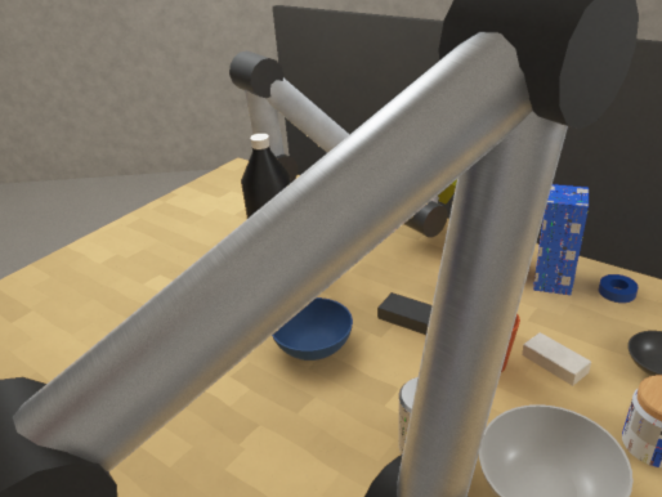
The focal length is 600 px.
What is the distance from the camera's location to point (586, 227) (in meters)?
1.427

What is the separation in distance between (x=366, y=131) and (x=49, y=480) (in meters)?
0.260

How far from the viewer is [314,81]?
1.739 meters

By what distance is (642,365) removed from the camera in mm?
912

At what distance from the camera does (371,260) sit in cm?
125.7

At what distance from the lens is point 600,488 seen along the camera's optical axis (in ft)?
2.479

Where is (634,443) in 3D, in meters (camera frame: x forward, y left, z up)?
(0.799, -0.406, -0.261)

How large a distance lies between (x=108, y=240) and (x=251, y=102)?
524 mm

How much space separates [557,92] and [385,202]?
116 mm

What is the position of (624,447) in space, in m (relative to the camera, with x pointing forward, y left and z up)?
(0.825, -0.405, -0.275)

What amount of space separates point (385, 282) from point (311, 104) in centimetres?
36.9

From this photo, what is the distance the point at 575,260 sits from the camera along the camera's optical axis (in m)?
1.074

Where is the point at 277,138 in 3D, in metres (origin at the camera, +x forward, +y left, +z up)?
(1.173, 0.103, 0.212)

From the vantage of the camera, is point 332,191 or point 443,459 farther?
point 443,459

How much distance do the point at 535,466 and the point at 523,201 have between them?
0.538 metres

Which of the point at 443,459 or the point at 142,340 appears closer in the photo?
the point at 142,340

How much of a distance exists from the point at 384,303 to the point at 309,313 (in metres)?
0.136

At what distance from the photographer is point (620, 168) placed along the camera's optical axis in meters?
1.316

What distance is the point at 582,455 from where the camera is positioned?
79.5 cm

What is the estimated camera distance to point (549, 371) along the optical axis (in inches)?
37.55
